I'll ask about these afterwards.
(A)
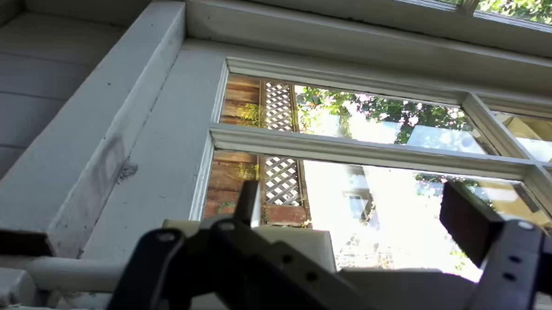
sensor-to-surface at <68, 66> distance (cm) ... 42.7
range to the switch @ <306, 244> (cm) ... 21.6
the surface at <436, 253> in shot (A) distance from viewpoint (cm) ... 32.8
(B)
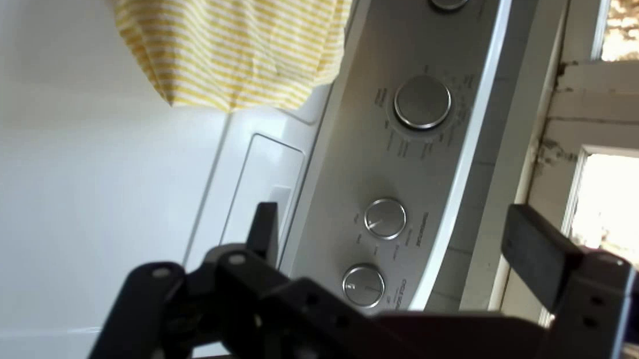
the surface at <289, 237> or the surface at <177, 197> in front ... surface at <177, 197>
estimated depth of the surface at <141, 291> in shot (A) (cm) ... 8.6
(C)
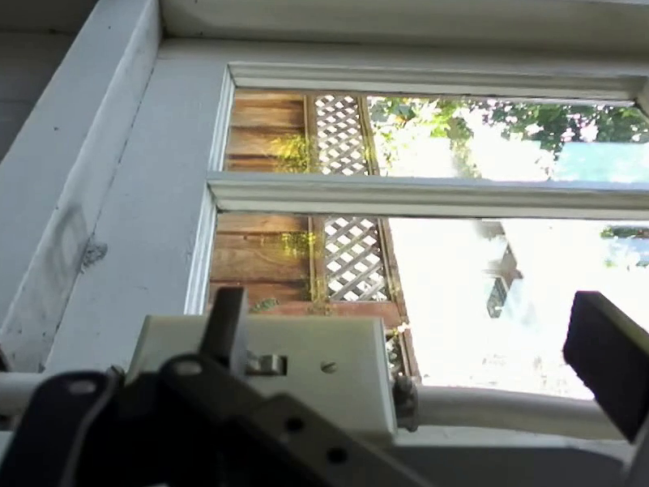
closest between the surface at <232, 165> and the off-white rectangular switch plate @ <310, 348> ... off-white rectangular switch plate @ <310, 348>
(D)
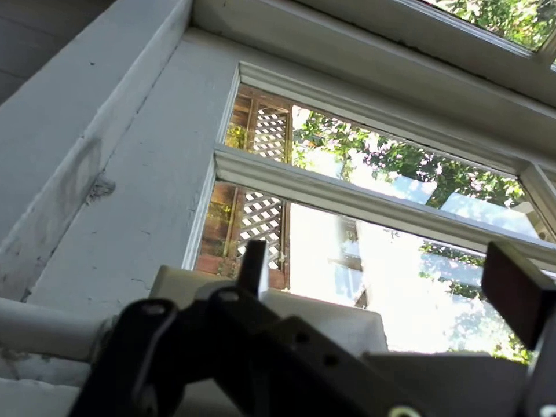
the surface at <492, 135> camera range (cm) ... 57.8
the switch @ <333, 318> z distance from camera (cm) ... 19.6
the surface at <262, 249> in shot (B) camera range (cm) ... 12.6
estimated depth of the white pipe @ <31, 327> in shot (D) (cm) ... 17.0
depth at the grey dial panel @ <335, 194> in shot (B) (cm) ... 50.3
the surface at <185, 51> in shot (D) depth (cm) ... 46.3
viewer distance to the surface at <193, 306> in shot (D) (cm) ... 12.2
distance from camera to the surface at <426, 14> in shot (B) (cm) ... 51.3
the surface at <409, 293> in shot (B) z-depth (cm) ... 46.9
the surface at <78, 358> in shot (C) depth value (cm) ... 30.7
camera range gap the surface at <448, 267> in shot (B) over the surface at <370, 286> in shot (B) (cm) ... 18.6
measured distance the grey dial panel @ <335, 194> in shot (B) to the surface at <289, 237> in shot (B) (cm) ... 8.1
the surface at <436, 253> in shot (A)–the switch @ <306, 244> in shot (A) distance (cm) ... 18.2
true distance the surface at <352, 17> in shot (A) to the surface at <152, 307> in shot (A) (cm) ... 59.0
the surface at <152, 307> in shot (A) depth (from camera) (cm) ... 8.1
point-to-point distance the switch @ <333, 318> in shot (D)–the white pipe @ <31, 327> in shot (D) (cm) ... 12.4
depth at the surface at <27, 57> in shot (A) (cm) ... 42.6
